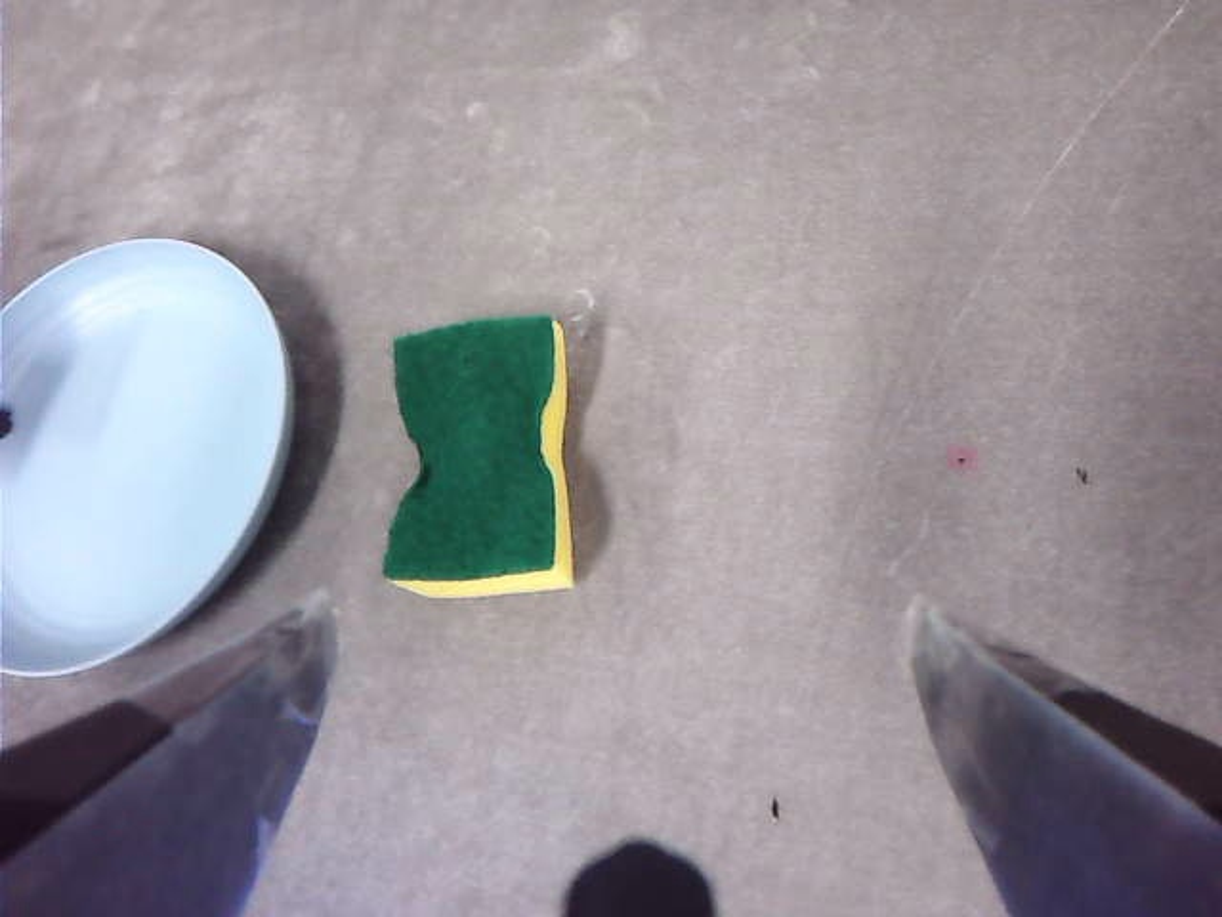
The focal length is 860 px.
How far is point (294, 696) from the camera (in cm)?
9.8
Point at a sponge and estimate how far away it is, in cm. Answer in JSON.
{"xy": [482, 520], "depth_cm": 30.3}
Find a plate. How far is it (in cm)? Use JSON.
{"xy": [146, 383], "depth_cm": 40.3}
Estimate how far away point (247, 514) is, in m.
0.362
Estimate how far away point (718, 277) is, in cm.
34.4
